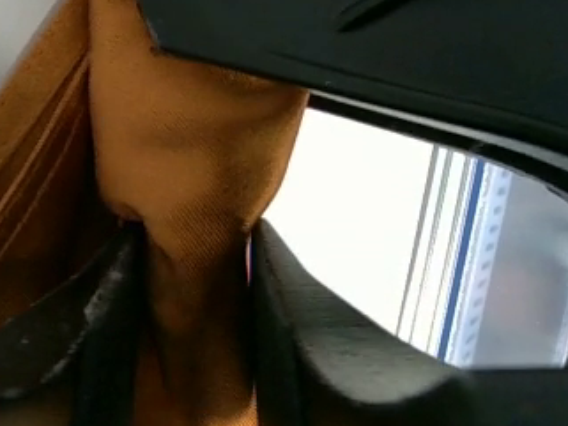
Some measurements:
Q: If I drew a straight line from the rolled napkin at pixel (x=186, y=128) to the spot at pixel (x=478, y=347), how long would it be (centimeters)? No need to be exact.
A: ~37 centimeters
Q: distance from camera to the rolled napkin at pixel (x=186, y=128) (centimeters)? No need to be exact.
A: ~12 centimeters
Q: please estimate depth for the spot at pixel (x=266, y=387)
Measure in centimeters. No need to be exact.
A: ~12 centimeters
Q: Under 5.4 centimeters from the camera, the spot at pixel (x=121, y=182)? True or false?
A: false
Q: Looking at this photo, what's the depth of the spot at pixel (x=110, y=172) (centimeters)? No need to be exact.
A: ~13 centimeters
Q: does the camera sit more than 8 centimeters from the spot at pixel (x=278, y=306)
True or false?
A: true
